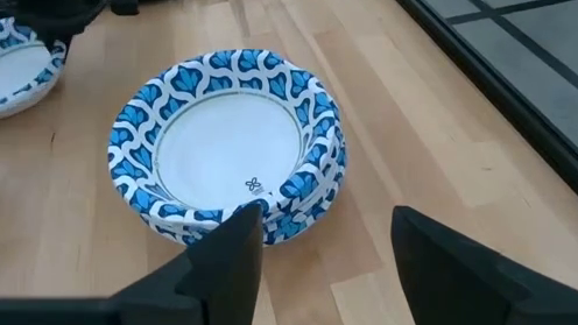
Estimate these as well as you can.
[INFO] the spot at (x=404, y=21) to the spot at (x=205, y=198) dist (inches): 15.7
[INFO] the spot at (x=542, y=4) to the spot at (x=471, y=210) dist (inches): 96.6
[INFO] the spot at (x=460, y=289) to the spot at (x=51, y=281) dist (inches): 13.4
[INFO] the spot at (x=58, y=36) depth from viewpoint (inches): 17.3
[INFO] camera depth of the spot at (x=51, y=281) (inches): 12.2
